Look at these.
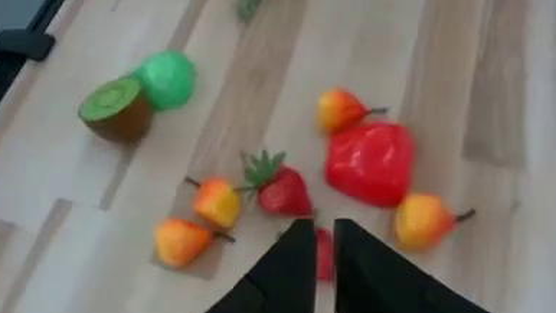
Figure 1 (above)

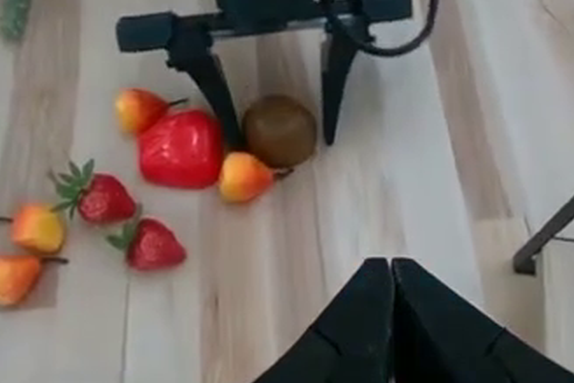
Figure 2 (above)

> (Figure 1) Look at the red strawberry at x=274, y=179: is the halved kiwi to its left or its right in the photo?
Left
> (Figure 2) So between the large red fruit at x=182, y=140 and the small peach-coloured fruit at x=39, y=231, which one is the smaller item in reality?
The small peach-coloured fruit
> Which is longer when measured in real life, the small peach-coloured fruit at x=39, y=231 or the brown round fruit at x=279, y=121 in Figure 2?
The brown round fruit
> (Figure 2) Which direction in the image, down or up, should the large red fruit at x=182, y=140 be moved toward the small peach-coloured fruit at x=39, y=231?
Down
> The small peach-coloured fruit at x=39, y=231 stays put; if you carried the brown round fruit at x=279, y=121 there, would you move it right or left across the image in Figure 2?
Left
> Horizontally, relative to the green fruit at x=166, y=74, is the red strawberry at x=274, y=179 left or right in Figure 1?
Right
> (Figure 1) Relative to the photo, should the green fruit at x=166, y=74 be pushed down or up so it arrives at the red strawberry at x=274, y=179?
Down
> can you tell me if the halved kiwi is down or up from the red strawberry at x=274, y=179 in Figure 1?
Up
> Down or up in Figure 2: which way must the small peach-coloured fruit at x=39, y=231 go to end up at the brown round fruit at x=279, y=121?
Up
